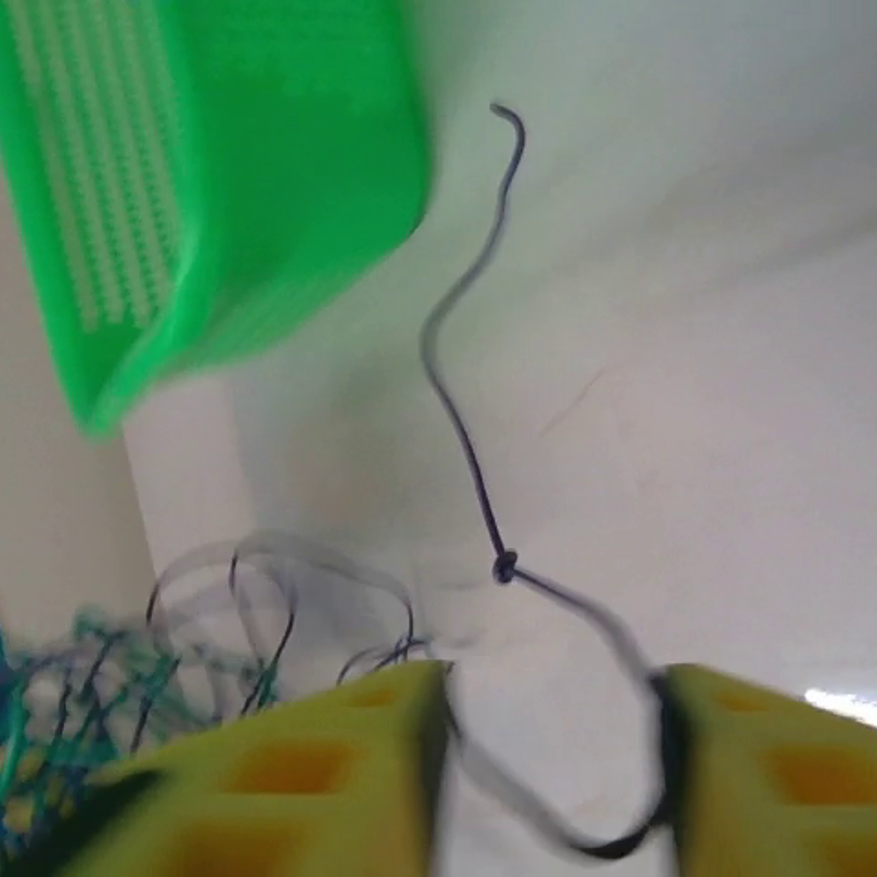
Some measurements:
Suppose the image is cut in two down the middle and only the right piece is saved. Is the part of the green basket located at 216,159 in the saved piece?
no

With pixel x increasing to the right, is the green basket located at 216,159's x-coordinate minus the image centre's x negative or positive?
negative

